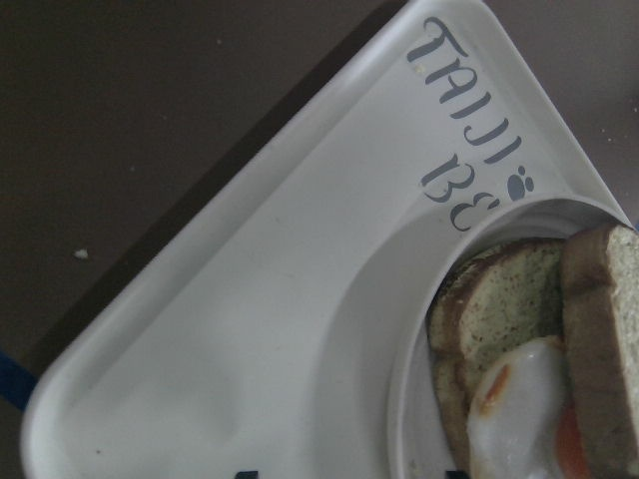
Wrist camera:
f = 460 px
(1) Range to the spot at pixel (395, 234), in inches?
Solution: 8.1 in, roughly.
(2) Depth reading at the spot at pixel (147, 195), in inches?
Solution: 6.4 in or so.
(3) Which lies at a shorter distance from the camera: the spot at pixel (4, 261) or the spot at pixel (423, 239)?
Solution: Should be the spot at pixel (4, 261).
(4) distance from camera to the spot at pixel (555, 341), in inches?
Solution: Maybe 8.1 in.
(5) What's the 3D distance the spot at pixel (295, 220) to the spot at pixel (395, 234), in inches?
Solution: ~1.9 in
